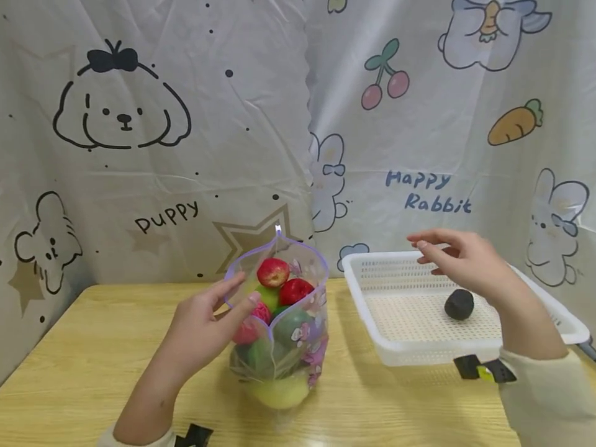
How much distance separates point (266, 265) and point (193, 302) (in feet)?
0.58

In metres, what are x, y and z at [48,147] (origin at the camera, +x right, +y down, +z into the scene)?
(-0.463, -0.156, 0.561)

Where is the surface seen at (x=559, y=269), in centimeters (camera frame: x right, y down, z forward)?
(50.0, 9.8, 60.4)

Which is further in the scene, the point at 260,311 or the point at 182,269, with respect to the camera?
the point at 182,269

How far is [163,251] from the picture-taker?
68.6 centimetres

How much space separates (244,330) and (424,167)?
0.54 meters

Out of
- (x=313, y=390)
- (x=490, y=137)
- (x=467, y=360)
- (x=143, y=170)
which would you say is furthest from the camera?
(x=490, y=137)

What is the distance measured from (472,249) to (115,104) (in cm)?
61.4

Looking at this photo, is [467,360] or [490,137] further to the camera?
[490,137]

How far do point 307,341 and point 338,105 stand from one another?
0.46 m

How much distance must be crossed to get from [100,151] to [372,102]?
53.1 cm

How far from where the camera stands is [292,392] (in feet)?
1.46

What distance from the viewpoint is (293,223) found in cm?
67.8

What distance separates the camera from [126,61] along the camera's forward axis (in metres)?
0.51

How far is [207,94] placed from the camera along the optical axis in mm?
550

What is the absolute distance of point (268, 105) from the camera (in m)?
0.57

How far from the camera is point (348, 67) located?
564 mm

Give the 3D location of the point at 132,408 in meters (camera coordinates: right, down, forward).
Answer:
(-0.145, 0.180, 0.266)

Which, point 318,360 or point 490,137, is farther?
point 490,137

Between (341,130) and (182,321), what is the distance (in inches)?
19.04

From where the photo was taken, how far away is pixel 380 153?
0.68 metres

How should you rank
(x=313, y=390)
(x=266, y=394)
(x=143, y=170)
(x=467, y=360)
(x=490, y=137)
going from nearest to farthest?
(x=467, y=360) < (x=266, y=394) < (x=313, y=390) < (x=143, y=170) < (x=490, y=137)

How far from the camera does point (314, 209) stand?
27.45 inches
